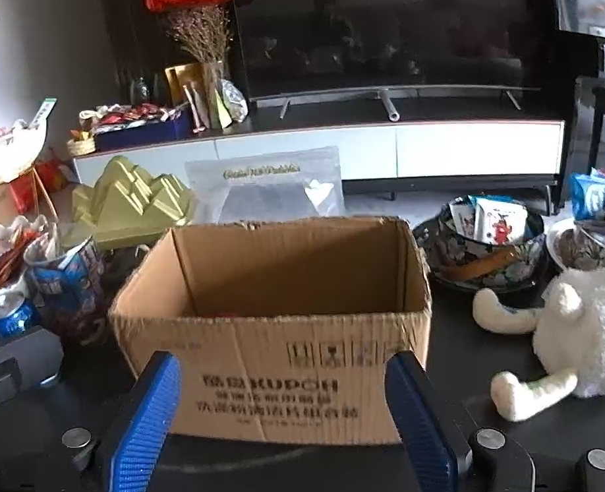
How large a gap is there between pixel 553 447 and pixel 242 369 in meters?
0.289

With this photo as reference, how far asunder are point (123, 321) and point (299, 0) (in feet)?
4.882

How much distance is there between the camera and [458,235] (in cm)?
47.4

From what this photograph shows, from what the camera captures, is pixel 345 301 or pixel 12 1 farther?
pixel 12 1

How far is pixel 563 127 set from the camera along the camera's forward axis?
1235mm

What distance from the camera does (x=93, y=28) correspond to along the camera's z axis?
2906 millimetres

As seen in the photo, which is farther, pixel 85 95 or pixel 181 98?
pixel 85 95

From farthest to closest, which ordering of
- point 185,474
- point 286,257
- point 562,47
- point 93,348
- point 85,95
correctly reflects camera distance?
point 85,95 → point 562,47 → point 93,348 → point 286,257 → point 185,474

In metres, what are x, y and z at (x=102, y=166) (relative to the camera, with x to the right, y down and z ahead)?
(-0.799, -0.321, 1.468)

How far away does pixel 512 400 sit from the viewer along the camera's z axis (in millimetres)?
305

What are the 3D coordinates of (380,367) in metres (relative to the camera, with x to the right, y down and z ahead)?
(0.054, 0.083, 0.267)

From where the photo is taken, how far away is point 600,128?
1538mm

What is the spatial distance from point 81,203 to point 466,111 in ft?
4.368

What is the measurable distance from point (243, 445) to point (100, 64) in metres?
3.722

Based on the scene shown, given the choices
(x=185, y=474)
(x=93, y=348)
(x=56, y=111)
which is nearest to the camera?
(x=185, y=474)

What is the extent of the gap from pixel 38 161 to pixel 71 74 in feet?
3.008

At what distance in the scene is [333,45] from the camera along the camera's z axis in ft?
4.786

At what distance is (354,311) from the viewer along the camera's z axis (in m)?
0.424

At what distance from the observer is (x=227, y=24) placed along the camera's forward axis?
1416mm

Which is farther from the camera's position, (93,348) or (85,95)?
(85,95)

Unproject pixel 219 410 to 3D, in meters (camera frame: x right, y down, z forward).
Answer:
(-0.068, 0.137, 0.313)

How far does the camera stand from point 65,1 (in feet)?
8.169

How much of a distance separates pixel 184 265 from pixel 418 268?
0.244 metres
